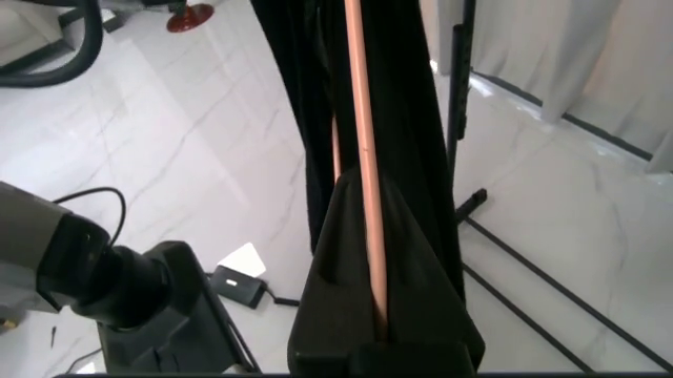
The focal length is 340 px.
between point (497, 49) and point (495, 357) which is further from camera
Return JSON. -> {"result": "point (497, 49)"}
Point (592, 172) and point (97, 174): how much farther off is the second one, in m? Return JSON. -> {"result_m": 0.64}
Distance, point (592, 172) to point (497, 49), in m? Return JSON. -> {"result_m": 0.65}
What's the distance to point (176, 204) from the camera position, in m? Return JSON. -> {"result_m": 1.57}
